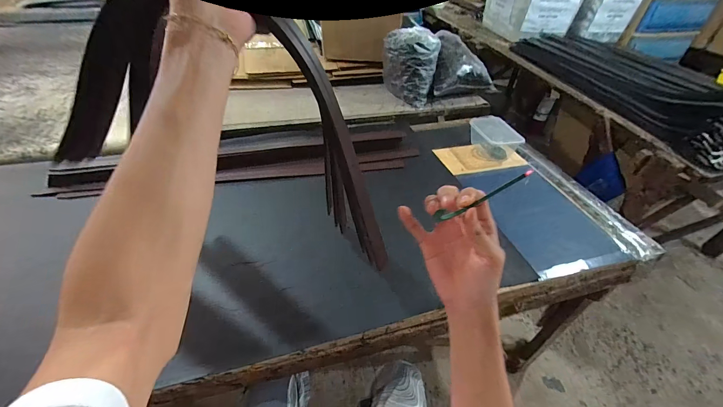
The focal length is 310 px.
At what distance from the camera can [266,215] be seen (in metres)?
0.888

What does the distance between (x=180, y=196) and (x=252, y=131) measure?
40.84 inches

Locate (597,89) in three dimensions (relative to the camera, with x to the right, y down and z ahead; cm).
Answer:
(115.6, -55.7, 153.8)

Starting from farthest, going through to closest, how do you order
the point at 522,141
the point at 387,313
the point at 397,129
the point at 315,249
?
the point at 397,129 → the point at 522,141 → the point at 315,249 → the point at 387,313

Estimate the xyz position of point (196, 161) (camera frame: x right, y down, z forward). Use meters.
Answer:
(-0.131, -0.034, 0.249)

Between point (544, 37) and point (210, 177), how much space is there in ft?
7.603

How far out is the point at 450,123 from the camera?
1313mm

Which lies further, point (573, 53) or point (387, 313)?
point (573, 53)

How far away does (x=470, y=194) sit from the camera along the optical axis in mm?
306

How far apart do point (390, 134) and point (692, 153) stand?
107.9 centimetres

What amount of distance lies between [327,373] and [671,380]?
143.9 cm

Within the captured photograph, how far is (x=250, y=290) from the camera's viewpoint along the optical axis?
647 millimetres

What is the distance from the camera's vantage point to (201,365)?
2.105 ft

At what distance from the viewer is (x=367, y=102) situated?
1393 millimetres

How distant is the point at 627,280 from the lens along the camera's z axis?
81.7 centimetres

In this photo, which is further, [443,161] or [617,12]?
[617,12]

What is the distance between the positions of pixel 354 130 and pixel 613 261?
2.810 ft

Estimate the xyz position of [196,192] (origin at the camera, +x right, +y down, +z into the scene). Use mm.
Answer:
(-128, -8, 245)

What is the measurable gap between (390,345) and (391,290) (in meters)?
0.111

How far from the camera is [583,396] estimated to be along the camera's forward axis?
1.264 m

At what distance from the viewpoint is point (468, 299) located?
32.5cm

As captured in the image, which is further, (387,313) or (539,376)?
(539,376)

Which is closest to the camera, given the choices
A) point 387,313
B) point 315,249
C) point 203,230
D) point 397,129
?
point 203,230
